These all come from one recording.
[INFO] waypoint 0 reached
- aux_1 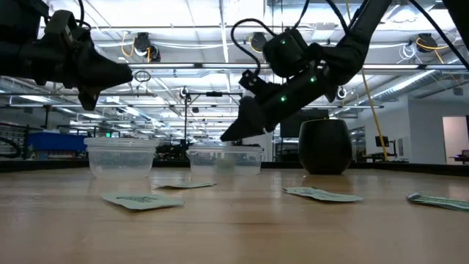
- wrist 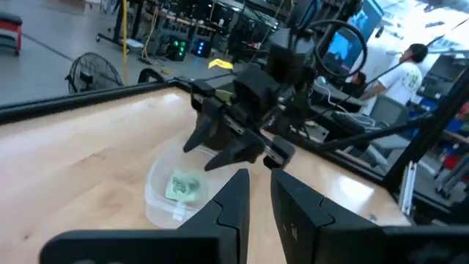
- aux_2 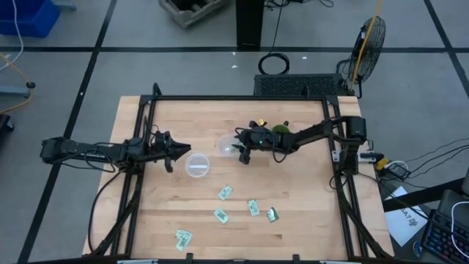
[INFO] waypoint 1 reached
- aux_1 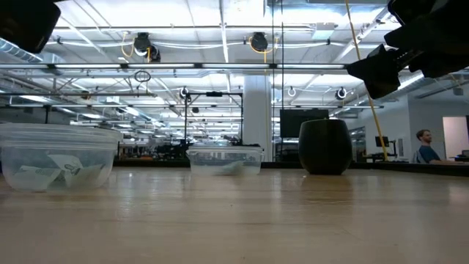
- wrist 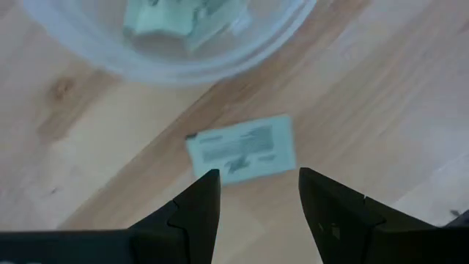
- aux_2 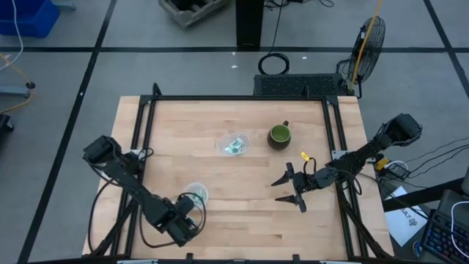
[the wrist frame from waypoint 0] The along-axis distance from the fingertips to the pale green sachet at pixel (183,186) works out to 8.1 inches.
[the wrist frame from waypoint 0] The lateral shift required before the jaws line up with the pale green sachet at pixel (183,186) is 3.5 inches to the left.
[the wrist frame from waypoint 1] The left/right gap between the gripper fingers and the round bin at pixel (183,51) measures 1.5 inches to the left.
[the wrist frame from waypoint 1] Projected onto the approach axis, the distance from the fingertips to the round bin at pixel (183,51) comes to 1.6 inches.
